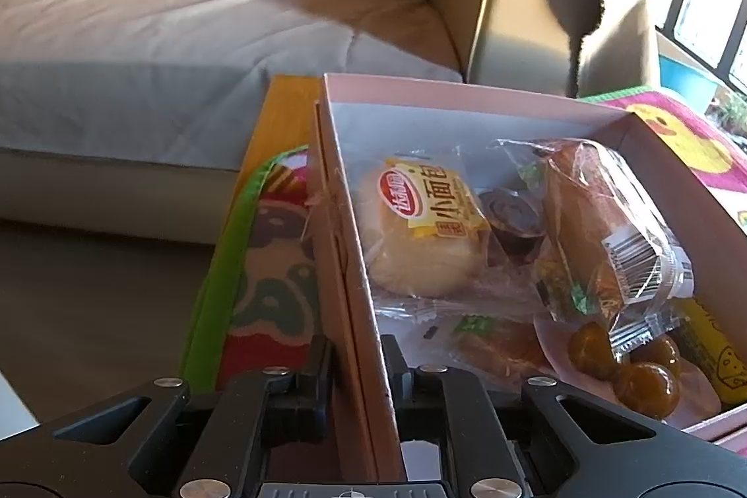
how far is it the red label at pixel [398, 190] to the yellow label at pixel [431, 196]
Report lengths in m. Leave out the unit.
0.014
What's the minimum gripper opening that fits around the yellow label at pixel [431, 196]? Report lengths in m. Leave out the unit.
0.042
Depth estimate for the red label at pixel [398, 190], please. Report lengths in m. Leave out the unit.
0.205
